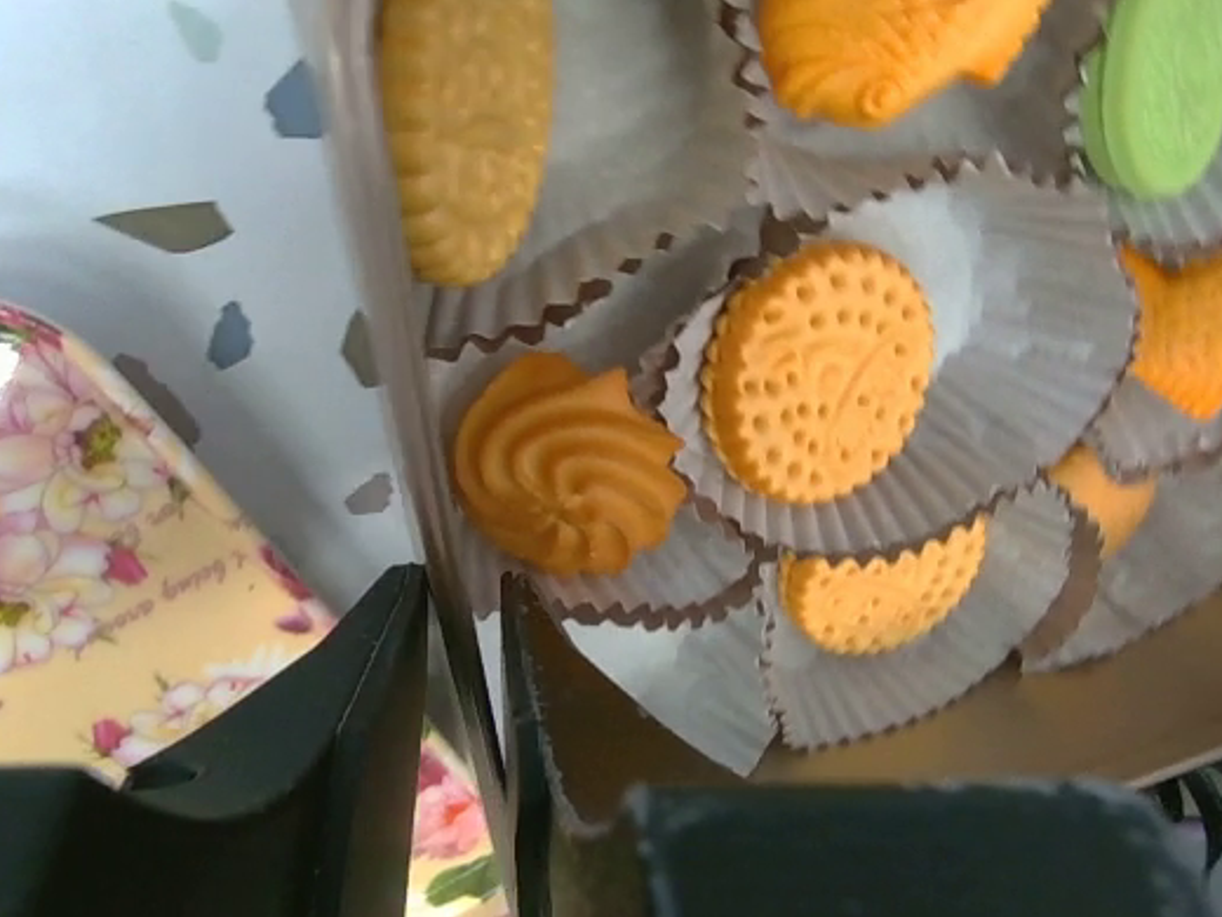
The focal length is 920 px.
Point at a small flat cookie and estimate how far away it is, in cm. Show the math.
Position in the image: (823, 367)
Edges: (769, 496), (865, 245)
Apparent size = √((865 - 769)² + (496 - 245)²) = 269 px
True size ≈ 4.6 cm
Depth = focal length · true size / apparent size = 920 · 4.6 / 269 = 15.7 cm
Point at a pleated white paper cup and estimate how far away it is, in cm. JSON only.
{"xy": [1025, 264], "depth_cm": 17.0}
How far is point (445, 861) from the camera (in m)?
0.220
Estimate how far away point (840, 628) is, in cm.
19.2
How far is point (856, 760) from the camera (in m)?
0.194
